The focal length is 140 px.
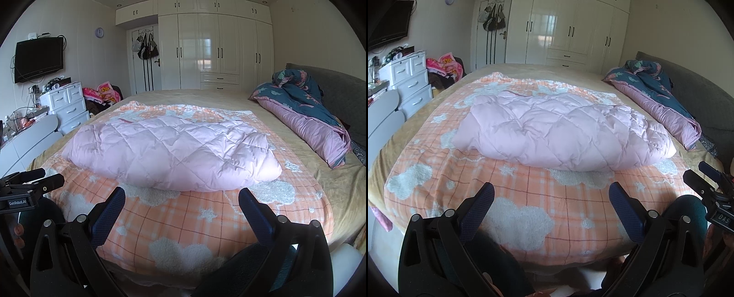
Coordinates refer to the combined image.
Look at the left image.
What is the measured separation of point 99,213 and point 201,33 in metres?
3.033

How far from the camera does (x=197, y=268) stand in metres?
0.164

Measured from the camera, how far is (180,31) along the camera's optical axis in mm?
2019

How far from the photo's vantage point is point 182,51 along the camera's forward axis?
7.412 ft

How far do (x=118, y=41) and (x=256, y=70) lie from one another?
311.8 cm

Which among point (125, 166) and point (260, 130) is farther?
point (260, 130)

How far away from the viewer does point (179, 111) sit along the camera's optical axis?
849 mm

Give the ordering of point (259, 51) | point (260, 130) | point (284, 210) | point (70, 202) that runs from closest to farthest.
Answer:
point (284, 210) < point (70, 202) < point (260, 130) < point (259, 51)

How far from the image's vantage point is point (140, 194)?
0.306 m

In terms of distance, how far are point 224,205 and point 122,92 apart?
3457mm

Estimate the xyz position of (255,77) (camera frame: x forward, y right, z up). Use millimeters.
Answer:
(2313, 1501, 1488)

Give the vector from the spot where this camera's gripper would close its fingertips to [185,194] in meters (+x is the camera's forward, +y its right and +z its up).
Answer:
(0.175, 0.007, -0.064)

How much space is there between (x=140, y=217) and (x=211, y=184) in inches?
6.25

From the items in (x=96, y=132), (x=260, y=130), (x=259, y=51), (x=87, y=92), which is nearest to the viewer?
(x=96, y=132)

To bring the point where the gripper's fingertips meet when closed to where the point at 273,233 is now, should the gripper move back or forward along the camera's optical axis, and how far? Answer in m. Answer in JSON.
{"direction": "back", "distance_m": 0.074}

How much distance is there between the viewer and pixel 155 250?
0.196 m

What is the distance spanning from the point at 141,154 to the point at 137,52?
11.666ft

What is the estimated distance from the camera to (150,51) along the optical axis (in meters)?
2.662

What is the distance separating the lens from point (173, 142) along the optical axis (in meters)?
0.312

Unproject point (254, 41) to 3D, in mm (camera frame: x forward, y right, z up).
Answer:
(1895, 1450, 2189)

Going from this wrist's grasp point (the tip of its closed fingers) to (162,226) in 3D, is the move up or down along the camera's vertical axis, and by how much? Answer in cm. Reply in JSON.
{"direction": "down", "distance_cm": 10.9}

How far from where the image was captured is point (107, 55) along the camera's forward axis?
2.069 meters

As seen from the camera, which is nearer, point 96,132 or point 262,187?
point 262,187

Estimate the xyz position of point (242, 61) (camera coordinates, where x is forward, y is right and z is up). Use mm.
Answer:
(2195, 1191, 1758)

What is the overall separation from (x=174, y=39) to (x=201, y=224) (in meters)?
2.995

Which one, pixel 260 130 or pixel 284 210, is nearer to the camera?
pixel 284 210

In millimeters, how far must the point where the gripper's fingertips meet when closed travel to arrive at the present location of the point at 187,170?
136
